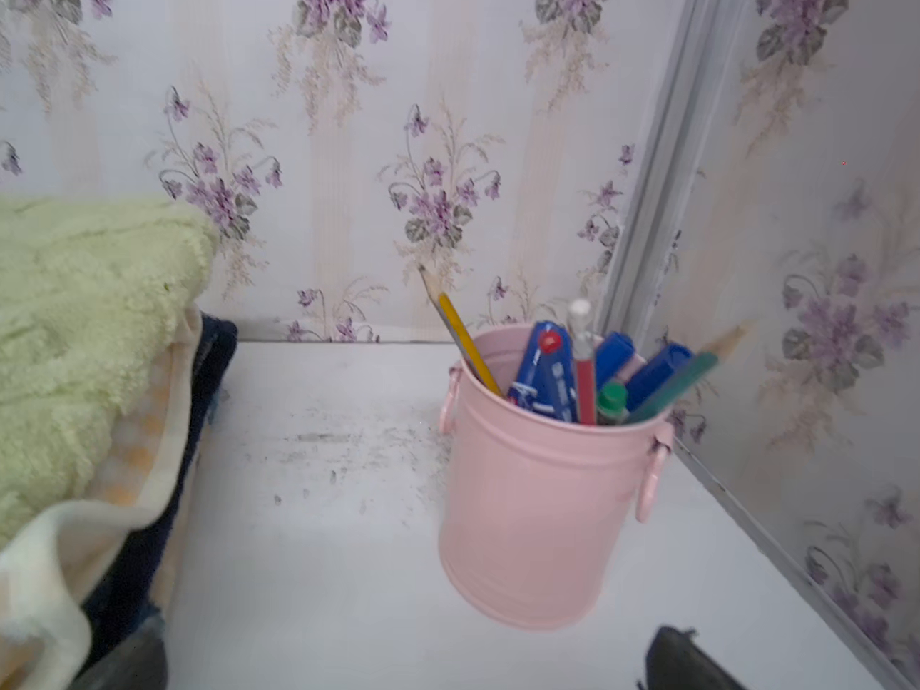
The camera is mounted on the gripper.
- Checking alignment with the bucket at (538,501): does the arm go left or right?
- Right.
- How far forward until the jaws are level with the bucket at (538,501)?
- 9.9 cm.
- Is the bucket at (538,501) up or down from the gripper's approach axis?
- Down.
